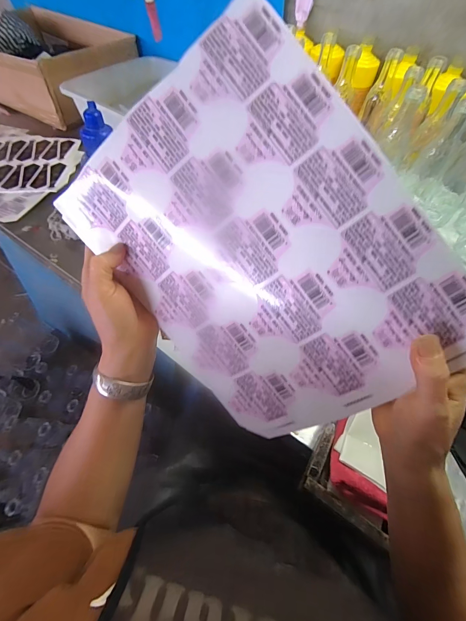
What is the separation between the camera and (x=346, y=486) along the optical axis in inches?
15.30

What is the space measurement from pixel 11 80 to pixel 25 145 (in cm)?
25.7

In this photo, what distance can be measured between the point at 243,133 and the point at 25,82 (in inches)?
41.32

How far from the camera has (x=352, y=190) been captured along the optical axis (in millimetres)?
207

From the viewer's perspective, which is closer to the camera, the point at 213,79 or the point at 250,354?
the point at 213,79

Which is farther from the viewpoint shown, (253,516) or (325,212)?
(253,516)

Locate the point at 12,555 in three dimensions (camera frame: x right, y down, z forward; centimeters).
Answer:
(-17.7, 19.4, 26.5)

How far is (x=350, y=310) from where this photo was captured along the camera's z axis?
0.232 m

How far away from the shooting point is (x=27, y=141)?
83.0cm

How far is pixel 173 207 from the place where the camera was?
0.243 metres

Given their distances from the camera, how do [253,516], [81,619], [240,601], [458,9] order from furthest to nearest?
[458,9] → [253,516] → [240,601] → [81,619]

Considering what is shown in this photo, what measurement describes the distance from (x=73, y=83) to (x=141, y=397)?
0.867 m

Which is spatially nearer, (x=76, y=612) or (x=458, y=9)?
(x=76, y=612)

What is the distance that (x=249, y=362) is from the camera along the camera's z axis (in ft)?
0.927

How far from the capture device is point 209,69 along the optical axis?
0.207 meters

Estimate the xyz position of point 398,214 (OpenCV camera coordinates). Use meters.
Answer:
(0.117, -0.068, 0.204)

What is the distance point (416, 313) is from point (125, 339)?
0.244m

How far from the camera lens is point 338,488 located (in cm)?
39.7

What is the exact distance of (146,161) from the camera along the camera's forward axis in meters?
0.236

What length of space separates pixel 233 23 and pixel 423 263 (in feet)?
0.720

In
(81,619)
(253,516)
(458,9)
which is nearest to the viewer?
(81,619)

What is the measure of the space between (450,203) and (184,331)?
0.546 metres

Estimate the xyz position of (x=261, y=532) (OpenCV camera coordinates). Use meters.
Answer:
(0.030, 0.222, 0.329)
